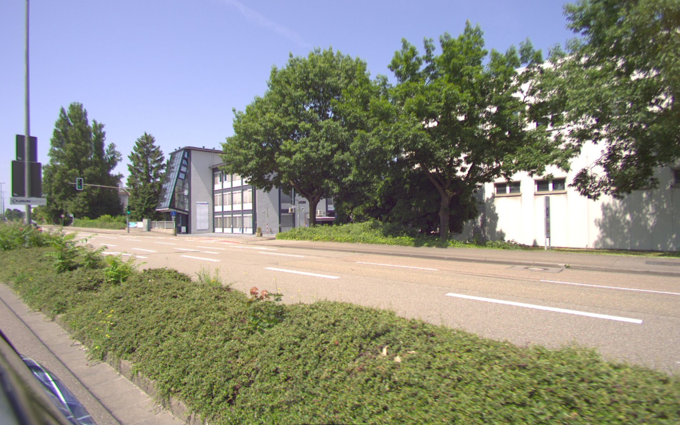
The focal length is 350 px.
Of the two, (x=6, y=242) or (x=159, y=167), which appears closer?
(x=6, y=242)

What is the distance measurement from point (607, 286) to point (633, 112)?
870 cm

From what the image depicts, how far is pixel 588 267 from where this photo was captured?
11201 millimetres

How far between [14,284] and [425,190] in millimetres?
20603

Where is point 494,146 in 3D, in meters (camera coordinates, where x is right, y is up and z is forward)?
(8.13, 3.24, 18.02)

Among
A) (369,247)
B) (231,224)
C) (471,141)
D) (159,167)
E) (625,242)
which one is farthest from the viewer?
(159,167)

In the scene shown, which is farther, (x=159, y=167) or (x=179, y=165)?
(x=159, y=167)

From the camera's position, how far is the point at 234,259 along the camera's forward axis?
14.1 meters

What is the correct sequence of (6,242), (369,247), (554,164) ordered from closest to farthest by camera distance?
(6,242)
(554,164)
(369,247)

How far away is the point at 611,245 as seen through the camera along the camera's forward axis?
22.9 m

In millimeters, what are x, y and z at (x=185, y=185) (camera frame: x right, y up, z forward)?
(-26415, 4508, 62393)

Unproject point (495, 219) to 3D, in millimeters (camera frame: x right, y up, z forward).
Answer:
(12883, -658, 28275)

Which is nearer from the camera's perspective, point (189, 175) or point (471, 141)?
point (471, 141)

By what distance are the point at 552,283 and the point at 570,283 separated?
49 cm

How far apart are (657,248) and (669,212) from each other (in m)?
2.20

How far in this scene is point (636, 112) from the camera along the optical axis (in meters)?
12.8

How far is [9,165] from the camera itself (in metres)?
12.2

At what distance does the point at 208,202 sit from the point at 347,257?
160 ft

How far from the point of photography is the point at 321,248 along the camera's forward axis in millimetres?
19495

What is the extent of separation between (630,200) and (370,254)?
18036 millimetres

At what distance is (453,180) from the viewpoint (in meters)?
23.1

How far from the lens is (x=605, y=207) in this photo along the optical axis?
23.2 metres

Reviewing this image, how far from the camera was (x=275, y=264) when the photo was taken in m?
12.2
